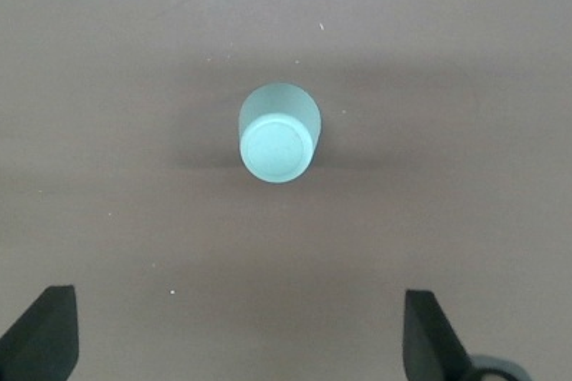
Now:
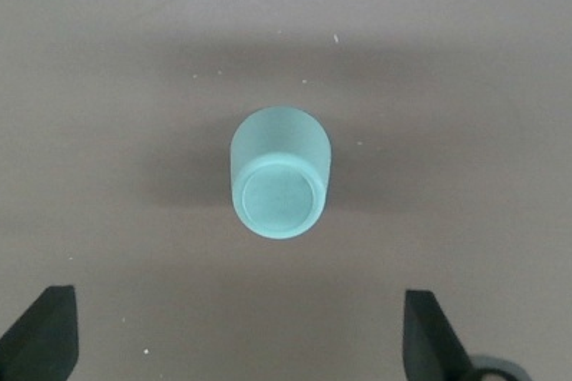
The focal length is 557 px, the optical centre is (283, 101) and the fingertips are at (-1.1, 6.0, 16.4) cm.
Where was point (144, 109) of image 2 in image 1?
[166, 91]
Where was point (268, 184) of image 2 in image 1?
[268, 138]
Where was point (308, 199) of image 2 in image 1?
[300, 150]
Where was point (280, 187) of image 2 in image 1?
[277, 140]
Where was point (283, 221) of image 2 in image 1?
[279, 167]
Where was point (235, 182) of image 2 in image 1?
[242, 138]
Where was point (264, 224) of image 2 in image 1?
[264, 169]
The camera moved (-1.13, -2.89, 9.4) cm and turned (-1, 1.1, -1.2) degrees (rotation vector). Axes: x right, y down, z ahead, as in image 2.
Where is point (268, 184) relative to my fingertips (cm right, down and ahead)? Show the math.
In image 1: (268, 138)
Lens distortion: small
Without the rotation = (268, 138) rotated by (1, -1.1, 1.2) degrees = (257, 128)
Disparity in y = 128 - 184 = -56 px
Pixels from centre = 128 - 101 = 27 px
Depth = (focal length * move down - pixels from centre * move ahead) / disparity = (557 * (-2.89) - 27 * 9.4) / (-56) = (-1609.73 - 253.8) / (-56) = -1863.53 / (-56) = 33.3 cm
Right of the camera = (x - centre x) * depth / focal length = (268 - 283) * 33.3 / 557 = -0.9 cm
Down from the camera = (y - centre y) * depth / focal length = (184 - 101) * 33.3 / 557 = 5.0 cm
From the fingertips = (right, down, depth) - fingertips = (-0.9, 5.0, 33.3) - (-1.1, 6.0, 16.4) = (0.2, -1.0, 16.9) cm
Between the fingers? no
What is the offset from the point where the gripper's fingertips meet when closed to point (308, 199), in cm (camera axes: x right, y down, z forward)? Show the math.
In image 1: (300, 150)
Lens distortion: small
Without the rotation = (300, 150) rotated by (1, -1.1, 1.2) degrees = (288, 140)
Disparity in y = 140 - 199 = -59 px
Pixels from centre = 140 - 101 = 39 px
Depth = (focal length * move down - pixels from centre * move ahead) / disparity = (557 * (-2.89) - 39 * 9.4) / (-59) = (-1609.73 - 366.6) / (-59) = -1976.33 / (-59) = 33.5 cm
Right of the camera = (x - centre x) * depth / focal length = (308 - 283) * 33.5 / 557 = 1.5 cm
Down from the camera = (y - centre y) * depth / focal length = (199 - 101) * 33.5 / 557 = 5.9 cm
From the fingertips = (right, down, depth) - fingertips = (1.5, 5.9, 33.5) - (-1.1, 6.0, 16.4) = (2.6, -0.1, 17.1) cm
Between the fingers? no
